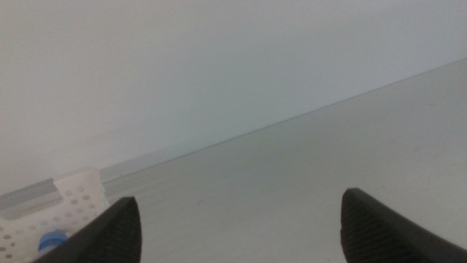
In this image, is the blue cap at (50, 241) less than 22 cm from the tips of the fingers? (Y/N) N.
